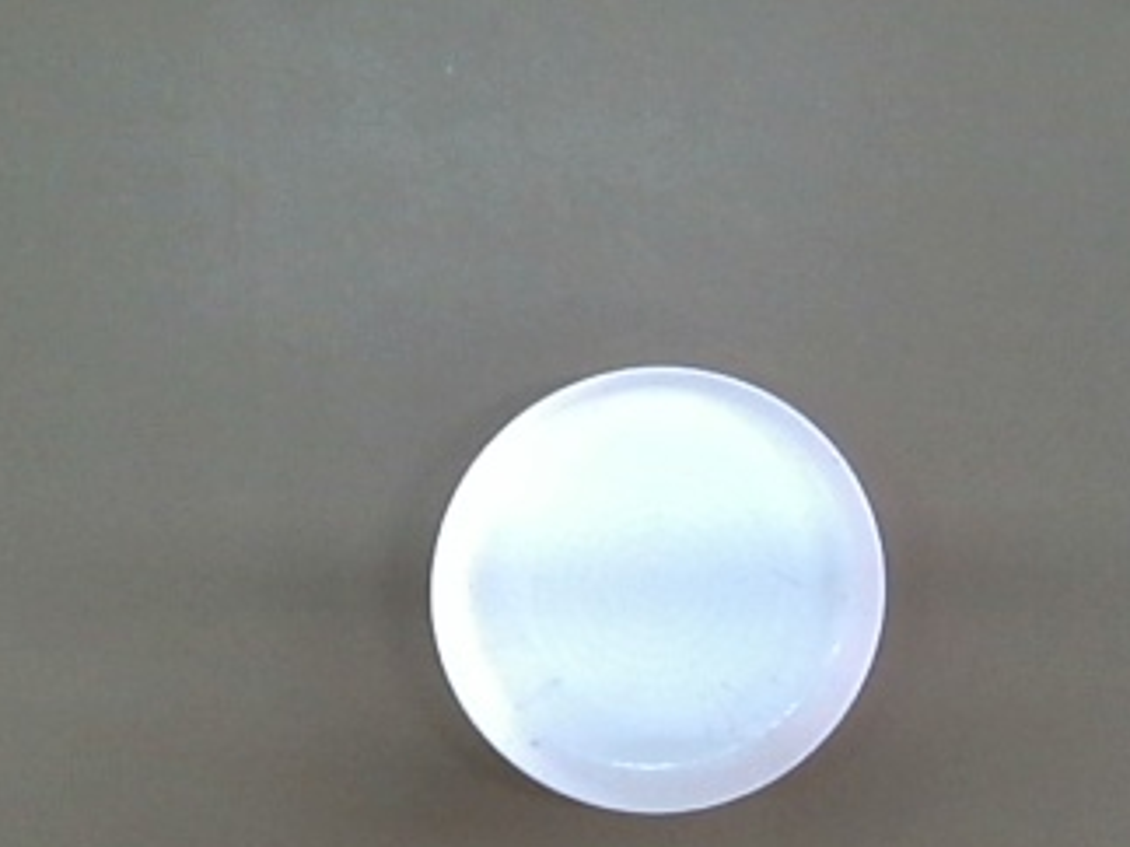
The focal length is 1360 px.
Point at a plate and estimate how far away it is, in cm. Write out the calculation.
Pixel: (662, 551)
Edges: (432, 589), (883, 589)
Span in the image = 883 - 432 = 451 px
Physical span ≈ 18.5 cm
Depth = focal length * physical span / span in the image = 1360 * 18.5 / 451 = 55.8 cm
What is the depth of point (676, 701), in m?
0.577
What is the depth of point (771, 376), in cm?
55.5
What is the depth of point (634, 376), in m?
0.539
